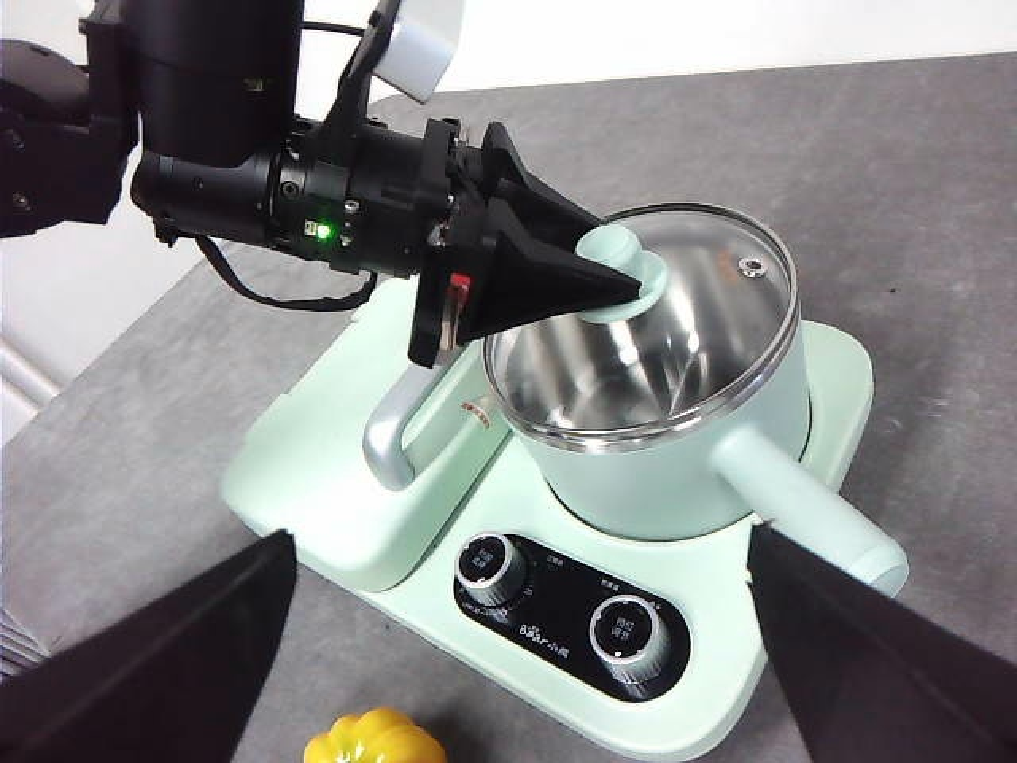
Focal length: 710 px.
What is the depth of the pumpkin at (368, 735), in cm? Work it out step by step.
Physical span ≈ 6.2 cm
Opposite edges: (317, 735), (431, 735)
Span in the image = 431 − 317 = 114 px
Depth = focal length × physical span / span in the image = 710 × 6.2 / 114 = 38.6 cm
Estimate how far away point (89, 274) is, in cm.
140.0
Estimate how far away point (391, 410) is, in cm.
39.7
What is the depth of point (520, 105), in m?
0.863
